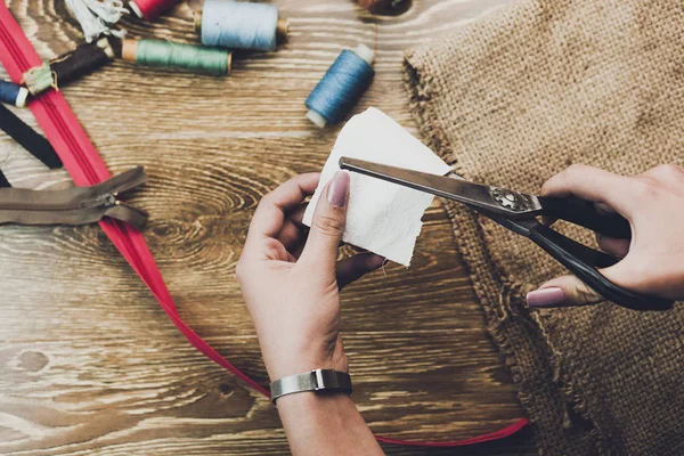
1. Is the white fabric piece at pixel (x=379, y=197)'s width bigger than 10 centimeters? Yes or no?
no
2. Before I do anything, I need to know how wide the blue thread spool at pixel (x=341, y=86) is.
2.8 centimeters
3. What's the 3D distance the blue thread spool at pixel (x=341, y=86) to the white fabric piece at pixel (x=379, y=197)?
11.2 centimeters
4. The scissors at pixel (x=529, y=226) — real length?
19.9 centimeters
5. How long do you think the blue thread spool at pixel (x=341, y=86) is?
6.3 centimeters
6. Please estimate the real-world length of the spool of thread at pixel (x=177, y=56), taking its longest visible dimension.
7.4 centimeters
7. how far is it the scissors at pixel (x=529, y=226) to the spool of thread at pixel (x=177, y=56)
26.5 centimeters
